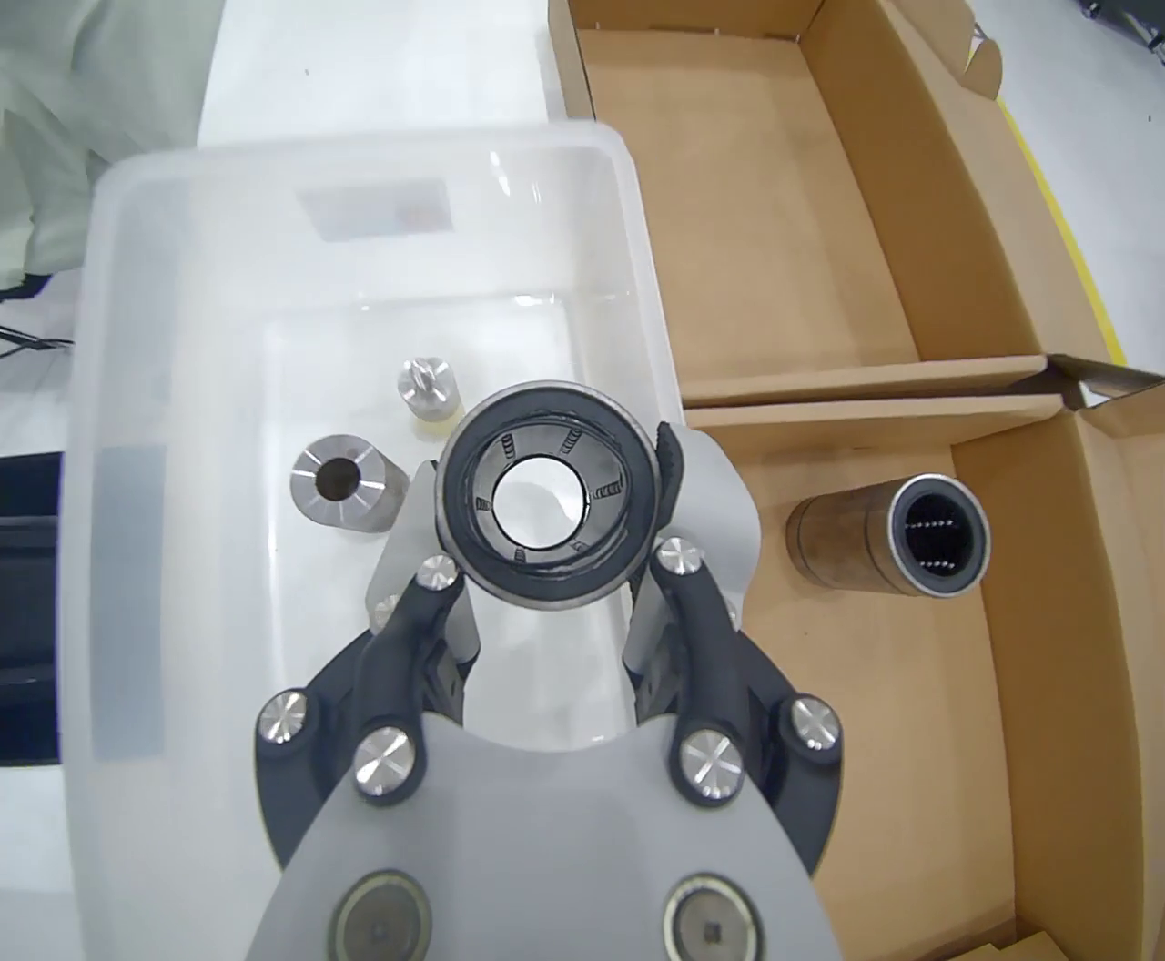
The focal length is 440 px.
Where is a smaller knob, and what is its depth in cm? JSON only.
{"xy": [427, 385], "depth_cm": 18.8}
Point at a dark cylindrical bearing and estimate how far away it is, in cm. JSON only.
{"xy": [548, 507], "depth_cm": 23.2}
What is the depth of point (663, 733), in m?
0.06
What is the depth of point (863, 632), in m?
0.23
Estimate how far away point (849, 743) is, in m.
0.22
